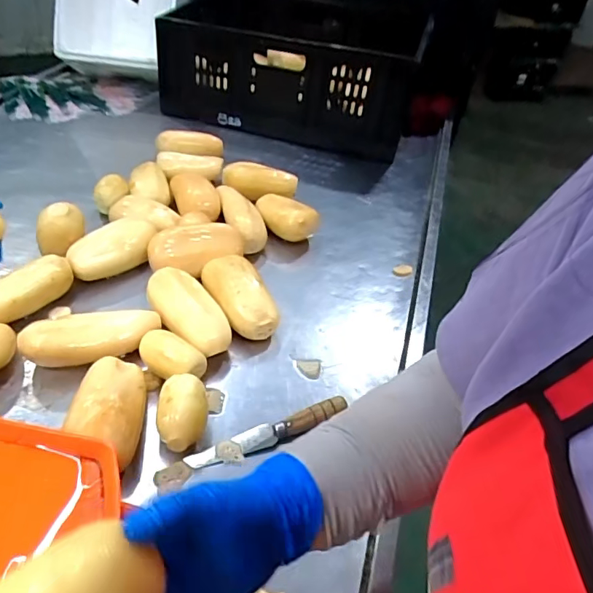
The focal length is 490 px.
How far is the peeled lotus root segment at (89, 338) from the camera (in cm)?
66.9
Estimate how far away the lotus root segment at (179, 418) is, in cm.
57.5
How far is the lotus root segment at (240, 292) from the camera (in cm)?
73.6
